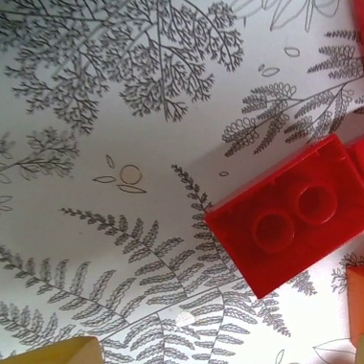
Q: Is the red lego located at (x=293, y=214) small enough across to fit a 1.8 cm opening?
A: no
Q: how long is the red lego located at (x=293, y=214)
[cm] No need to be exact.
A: about 5 cm
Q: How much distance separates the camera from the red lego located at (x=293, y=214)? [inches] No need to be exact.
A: about 5 in
